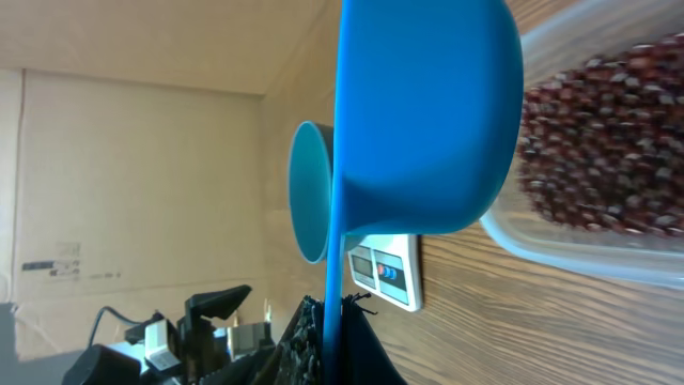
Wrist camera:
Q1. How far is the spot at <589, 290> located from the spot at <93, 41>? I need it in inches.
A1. 32.7 inches

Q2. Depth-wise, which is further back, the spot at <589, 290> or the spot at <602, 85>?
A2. the spot at <589, 290>

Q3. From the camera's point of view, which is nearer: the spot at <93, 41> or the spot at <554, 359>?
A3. the spot at <554, 359>

